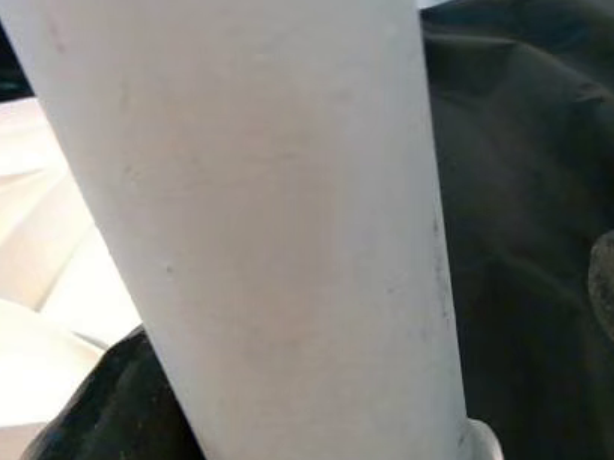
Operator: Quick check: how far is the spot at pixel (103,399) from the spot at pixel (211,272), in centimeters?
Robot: The estimated distance from the spot at pixel (211,272) to the spot at pixel (103,399) is 2.3 centimeters.
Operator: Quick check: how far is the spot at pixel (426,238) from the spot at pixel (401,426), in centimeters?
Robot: The estimated distance from the spot at pixel (401,426) to the spot at pixel (426,238) is 2.0 centimeters.
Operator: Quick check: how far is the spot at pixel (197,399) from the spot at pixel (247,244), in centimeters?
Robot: The estimated distance from the spot at pixel (247,244) to the spot at pixel (197,399) is 2.0 centimeters.
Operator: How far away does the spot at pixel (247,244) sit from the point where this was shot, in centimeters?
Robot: Relative to the camera, the spot at pixel (247,244) sits at a depth of 5.5 centimeters.
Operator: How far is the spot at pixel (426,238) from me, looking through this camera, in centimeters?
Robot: The depth of the spot at pixel (426,238) is 6.1 centimeters.
